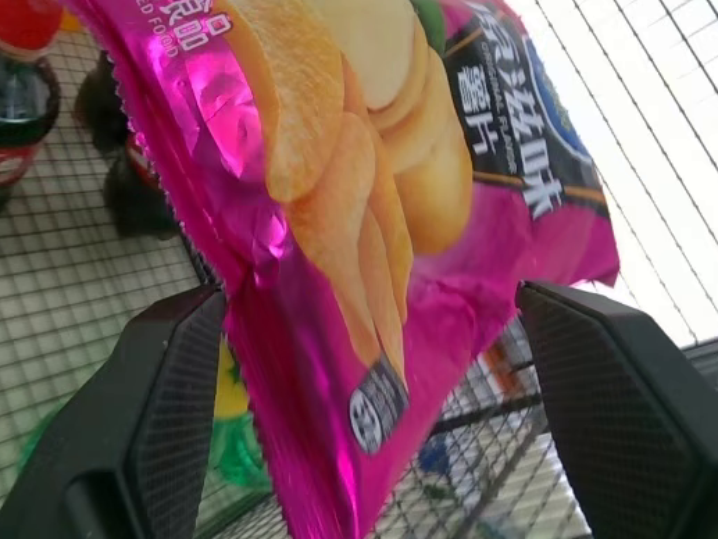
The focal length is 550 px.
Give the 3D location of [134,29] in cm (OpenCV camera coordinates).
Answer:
(-4.2, -4.4, 9.8)

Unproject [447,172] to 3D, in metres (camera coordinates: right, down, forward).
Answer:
(0.021, -0.024, 0.136)

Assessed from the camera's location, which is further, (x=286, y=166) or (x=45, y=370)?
(x=45, y=370)

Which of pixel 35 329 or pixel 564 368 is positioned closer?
pixel 564 368

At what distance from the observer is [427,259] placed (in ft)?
0.43

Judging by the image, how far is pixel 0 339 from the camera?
28.5 centimetres

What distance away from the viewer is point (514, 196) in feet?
0.50

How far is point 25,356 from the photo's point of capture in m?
0.29

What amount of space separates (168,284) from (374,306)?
0.987 ft

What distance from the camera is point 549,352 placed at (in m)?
0.10

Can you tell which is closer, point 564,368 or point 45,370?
point 564,368

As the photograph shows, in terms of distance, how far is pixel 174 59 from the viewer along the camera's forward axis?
9.9 centimetres

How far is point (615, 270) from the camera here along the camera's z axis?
0.604 feet

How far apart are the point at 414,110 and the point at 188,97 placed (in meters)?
0.06

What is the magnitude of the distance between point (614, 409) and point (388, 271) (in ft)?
0.18

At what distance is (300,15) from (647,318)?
88mm

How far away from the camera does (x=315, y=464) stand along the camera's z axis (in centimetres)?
10.2

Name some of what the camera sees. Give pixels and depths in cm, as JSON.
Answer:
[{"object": "bag", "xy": [353, 217], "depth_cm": 11.1}]
